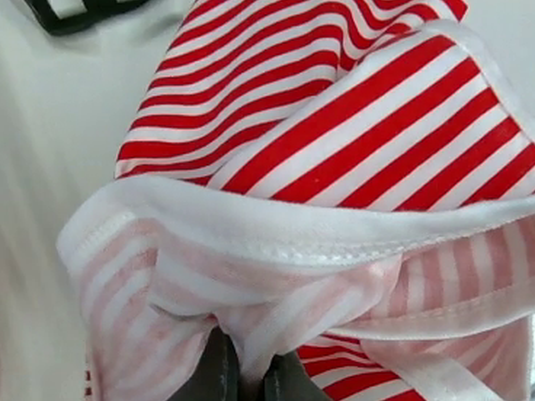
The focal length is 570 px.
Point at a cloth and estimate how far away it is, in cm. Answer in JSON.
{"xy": [340, 193], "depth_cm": 12.9}
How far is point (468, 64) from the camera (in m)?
0.145
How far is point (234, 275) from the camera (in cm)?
12.2
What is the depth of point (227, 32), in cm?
16.0
